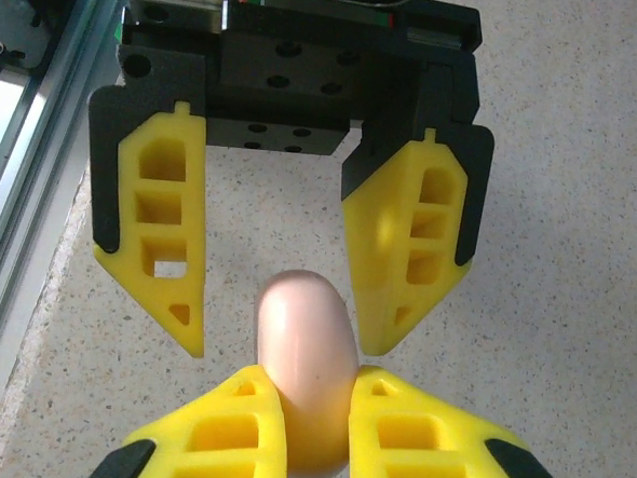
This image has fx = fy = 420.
Operator: Camera-to-surface at (322, 455) range?
Robot: 8.2 centimeters
Operator: checking depth order, the surface at (147, 379) or the surface at (274, 342) nearer the camera?
Robot: The surface at (274, 342)
Operator: Compute the norm of the vector from the surface at (381, 176) to the surface at (322, 455).
Robot: 7.9 centimeters
Operator: How far from the camera would you say the surface at (129, 97) is?
Robot: 9.8 centimeters
